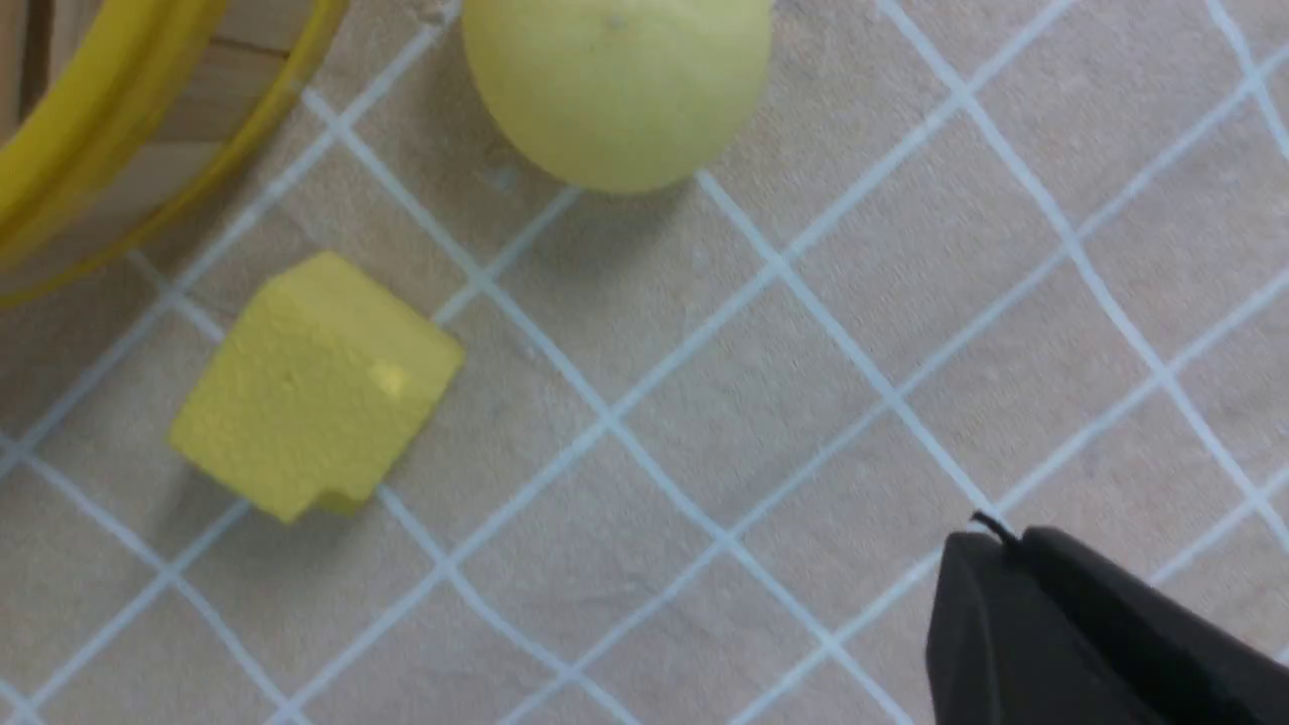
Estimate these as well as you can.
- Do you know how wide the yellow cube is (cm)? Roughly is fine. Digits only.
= 4
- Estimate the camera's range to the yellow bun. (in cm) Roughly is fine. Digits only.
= 16
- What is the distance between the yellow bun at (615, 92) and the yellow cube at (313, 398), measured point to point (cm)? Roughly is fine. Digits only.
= 8
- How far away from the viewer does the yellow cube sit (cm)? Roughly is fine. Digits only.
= 16
